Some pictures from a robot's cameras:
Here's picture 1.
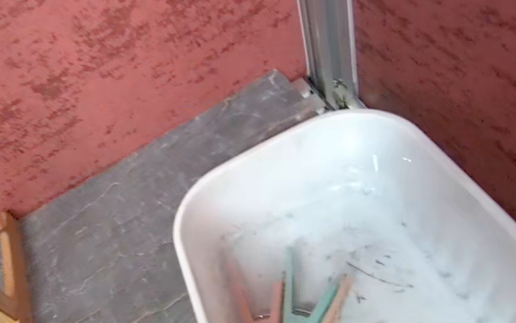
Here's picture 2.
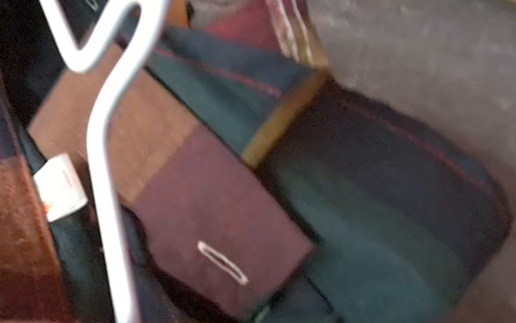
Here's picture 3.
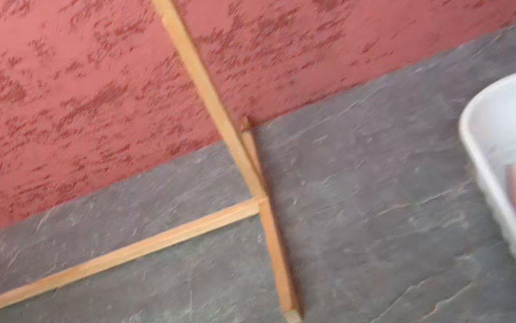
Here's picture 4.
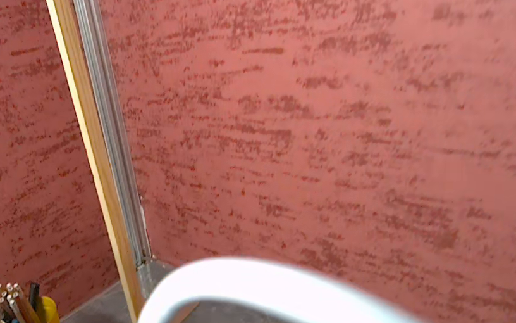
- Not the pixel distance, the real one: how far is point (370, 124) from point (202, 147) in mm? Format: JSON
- {"answer_mm": 274}
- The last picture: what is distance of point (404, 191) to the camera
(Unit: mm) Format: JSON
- {"answer_mm": 547}
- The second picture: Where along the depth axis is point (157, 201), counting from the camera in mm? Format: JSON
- {"answer_mm": 114}
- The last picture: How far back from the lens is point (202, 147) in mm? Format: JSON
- {"answer_mm": 718}
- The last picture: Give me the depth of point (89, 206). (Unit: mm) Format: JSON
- {"answer_mm": 813}
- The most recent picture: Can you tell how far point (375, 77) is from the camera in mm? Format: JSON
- {"answer_mm": 525}
